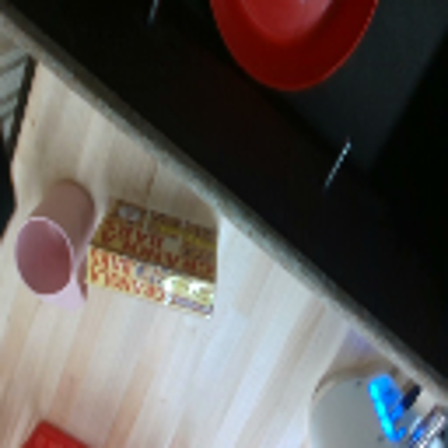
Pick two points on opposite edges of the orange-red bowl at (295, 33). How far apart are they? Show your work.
Real size ~ 9.1 cm
Opposite edges: (225, 45), (355, 45)
Size in pixels = 355 - 225 = 130 px
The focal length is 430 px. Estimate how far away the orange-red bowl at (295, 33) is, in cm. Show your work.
Depth = focal length * real size / size in pixels = 430 * 9.1 / 130 = 30.1 cm
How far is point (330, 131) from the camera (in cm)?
35.0
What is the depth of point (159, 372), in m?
0.633
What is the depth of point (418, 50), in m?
0.326
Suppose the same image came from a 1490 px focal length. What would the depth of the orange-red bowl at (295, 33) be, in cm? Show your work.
Depth = focal length * real size / size in pixels = 1490 * 9.1 / 130 = 104.3 cm
